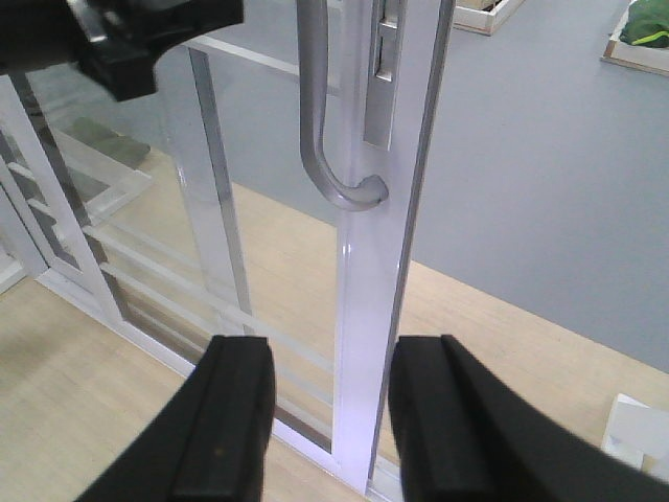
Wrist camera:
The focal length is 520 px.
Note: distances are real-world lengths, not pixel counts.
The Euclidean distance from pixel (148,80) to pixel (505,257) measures 58.9 in.
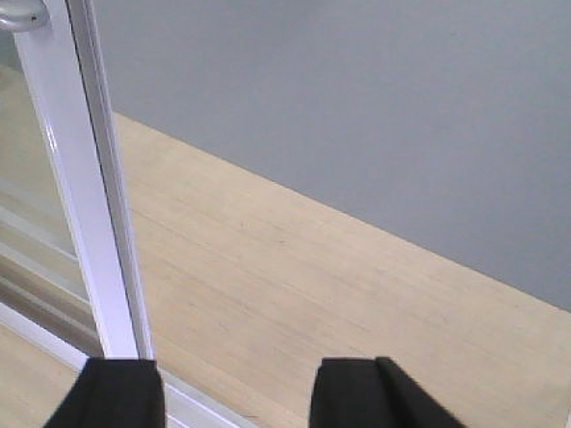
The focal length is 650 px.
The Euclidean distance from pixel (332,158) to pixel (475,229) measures 14.9 in.
